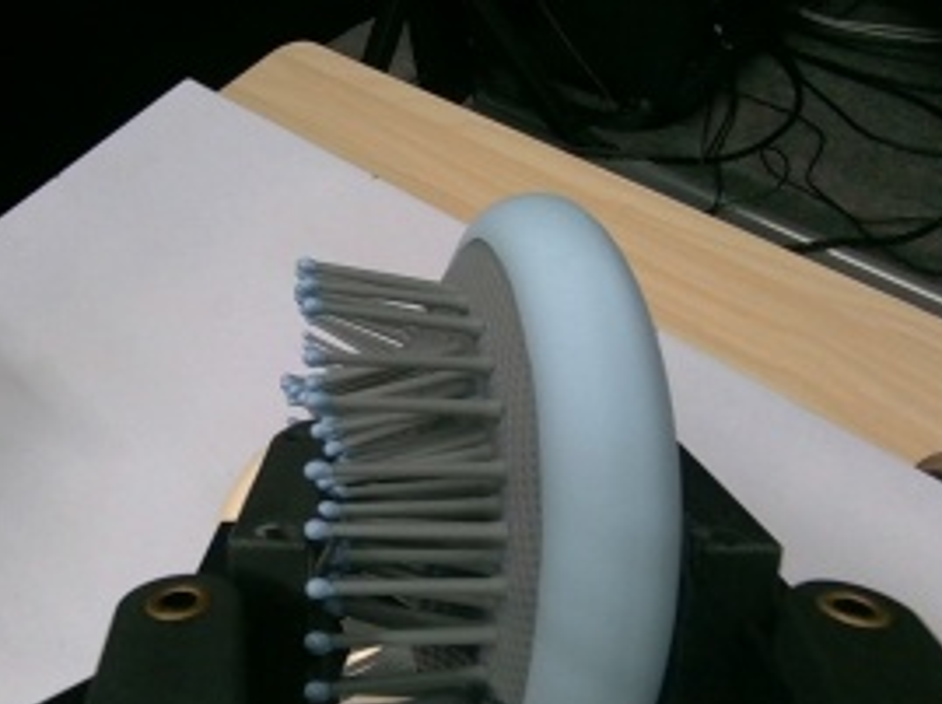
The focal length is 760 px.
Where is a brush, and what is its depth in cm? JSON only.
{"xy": [481, 394], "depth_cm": 8.6}
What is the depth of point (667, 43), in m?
1.29
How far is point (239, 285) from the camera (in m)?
0.44
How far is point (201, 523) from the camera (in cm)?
36.4
